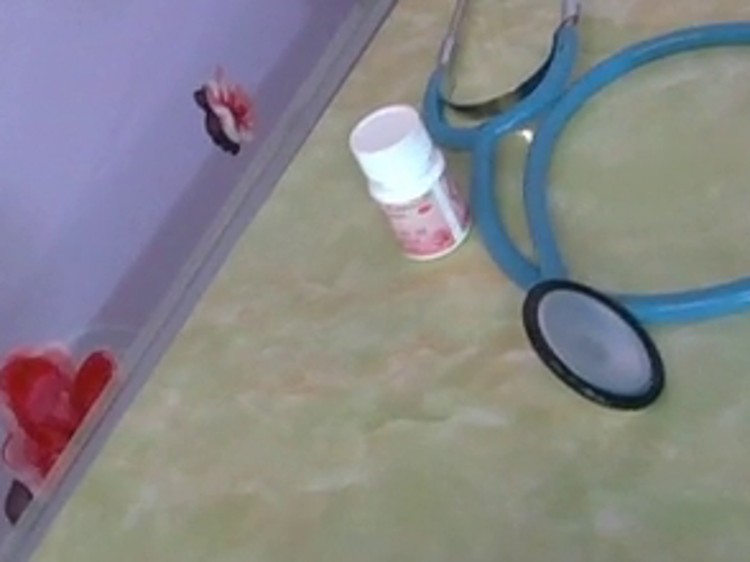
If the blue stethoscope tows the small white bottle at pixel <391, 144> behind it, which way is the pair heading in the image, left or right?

right

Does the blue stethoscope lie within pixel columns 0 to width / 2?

no

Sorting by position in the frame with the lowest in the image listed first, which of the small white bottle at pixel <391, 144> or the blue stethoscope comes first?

the blue stethoscope

